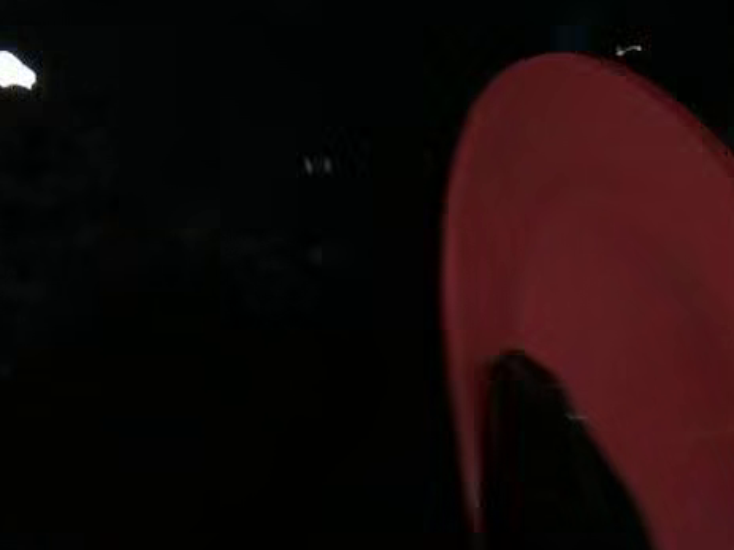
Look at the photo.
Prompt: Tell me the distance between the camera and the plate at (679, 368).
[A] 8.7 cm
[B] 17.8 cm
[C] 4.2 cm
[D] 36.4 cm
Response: B

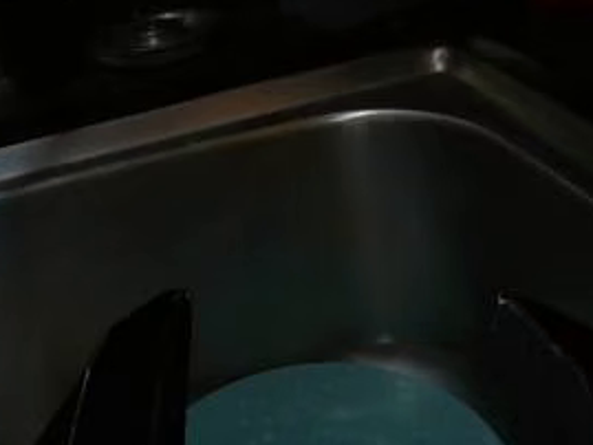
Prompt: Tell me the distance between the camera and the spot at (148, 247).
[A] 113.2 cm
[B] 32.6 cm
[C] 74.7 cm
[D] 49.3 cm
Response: D

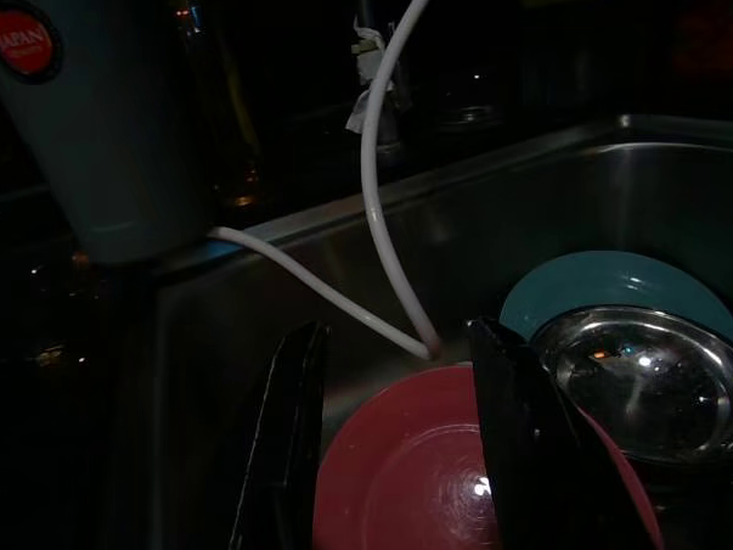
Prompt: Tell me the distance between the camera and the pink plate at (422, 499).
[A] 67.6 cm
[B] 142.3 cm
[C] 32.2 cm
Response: C

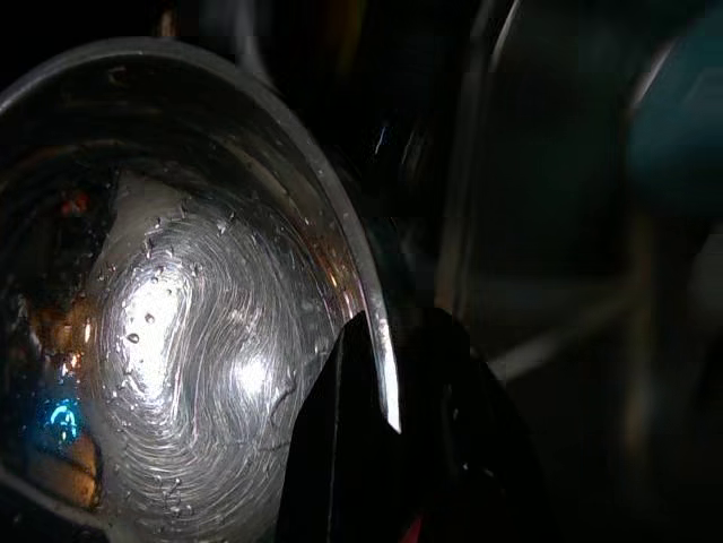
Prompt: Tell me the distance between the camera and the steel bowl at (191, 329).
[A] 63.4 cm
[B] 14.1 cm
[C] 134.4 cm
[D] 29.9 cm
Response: B

